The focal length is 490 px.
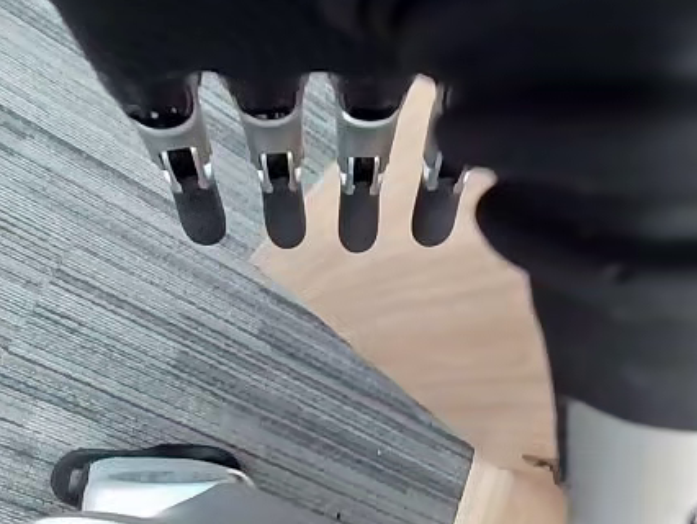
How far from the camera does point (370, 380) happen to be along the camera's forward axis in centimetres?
65.5

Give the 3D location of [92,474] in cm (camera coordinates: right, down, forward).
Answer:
(-26.0, 21.4, 47.4)

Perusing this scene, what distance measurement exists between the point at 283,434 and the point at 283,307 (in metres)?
0.160

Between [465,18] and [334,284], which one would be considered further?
[334,284]

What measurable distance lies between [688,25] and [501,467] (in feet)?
2.292

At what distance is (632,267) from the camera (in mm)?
42

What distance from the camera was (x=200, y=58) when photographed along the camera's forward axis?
70 millimetres

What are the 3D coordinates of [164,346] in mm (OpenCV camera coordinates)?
(-211, 97, 556)

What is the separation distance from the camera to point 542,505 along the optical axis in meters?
0.638

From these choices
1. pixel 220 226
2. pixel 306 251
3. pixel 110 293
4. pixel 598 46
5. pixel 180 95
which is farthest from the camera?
pixel 110 293

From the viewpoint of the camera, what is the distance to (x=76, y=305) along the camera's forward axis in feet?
1.736

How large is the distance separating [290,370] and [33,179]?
354 mm

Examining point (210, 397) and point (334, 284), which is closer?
point (334, 284)

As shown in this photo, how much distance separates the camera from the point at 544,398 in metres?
0.437

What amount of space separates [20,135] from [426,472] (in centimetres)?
63.6

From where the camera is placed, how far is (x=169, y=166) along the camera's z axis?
0.442 feet

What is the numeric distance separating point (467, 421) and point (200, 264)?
374 millimetres

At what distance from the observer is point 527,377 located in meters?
0.423

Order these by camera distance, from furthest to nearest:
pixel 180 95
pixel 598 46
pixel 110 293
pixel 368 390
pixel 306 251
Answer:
pixel 368 390 → pixel 110 293 → pixel 306 251 → pixel 180 95 → pixel 598 46

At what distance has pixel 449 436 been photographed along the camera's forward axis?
688 millimetres

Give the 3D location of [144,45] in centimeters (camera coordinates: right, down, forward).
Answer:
(-2.7, -2.8, 6.9)

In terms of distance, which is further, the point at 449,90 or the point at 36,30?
the point at 36,30

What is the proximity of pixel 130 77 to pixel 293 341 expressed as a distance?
0.561 metres
